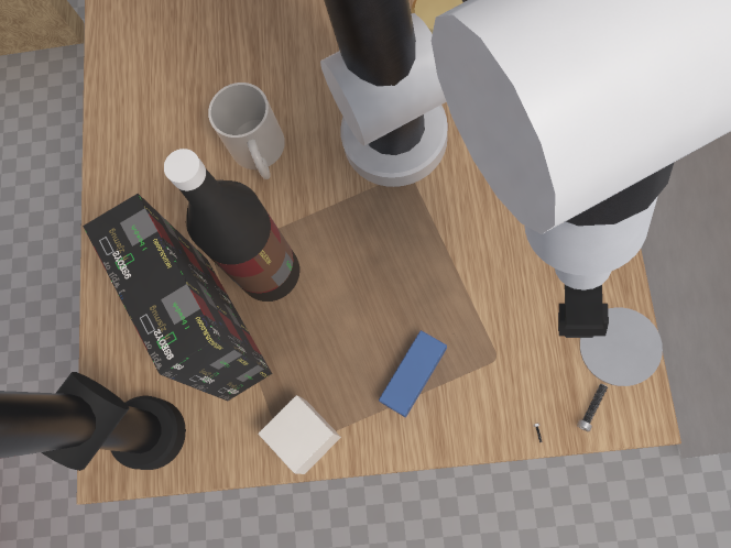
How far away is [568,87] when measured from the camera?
0.25 m

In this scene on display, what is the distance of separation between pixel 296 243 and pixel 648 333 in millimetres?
425

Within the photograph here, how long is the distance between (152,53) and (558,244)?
2.535 ft

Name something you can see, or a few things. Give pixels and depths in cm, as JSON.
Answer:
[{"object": "mug", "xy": [241, 118], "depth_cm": 92.3}, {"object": "bolt", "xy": [592, 408], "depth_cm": 77.9}, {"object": "block", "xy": [413, 373], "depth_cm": 79.7}, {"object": "bottle", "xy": [233, 229], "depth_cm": 67.1}]

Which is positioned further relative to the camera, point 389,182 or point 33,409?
point 389,182

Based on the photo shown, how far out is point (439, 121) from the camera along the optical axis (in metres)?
0.87

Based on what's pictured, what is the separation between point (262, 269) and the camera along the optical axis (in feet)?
2.49

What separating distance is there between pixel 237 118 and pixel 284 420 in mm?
394

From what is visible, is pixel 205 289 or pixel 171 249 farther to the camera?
pixel 205 289

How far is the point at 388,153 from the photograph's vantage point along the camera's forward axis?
33.98 inches

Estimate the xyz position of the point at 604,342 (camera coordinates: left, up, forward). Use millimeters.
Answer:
(-270, -78, 805)

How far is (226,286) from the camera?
878 mm

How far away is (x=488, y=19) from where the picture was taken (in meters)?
0.26

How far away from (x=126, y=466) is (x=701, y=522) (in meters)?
1.24

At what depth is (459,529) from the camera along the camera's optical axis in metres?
1.54

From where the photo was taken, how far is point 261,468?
31.94 inches

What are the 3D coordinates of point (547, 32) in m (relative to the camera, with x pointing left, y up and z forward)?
(-0.065, 0.086, 0.256)
